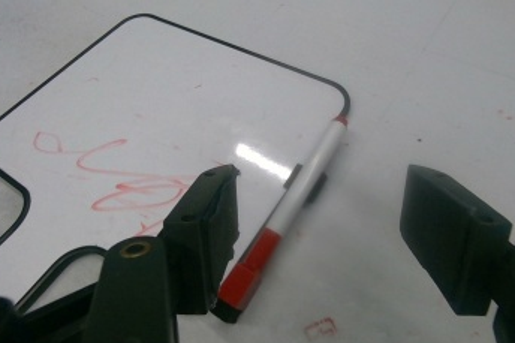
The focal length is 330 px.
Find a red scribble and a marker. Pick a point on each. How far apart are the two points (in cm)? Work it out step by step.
Red scribble: at (322, 328), depth ≈ 14.6 cm
Marker: at (240, 283), depth ≈ 14.3 cm
Difference in the image plane ≈ 4.2 cm
Depth difference = 14.6 - 14.3 = 0.3 cm
Distance = √(difference in the image plane² + depth difference²) = √(4.2² + 0.3²) = 4.2 cm
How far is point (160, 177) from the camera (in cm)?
18.8
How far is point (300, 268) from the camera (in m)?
0.160
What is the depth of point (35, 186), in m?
0.191
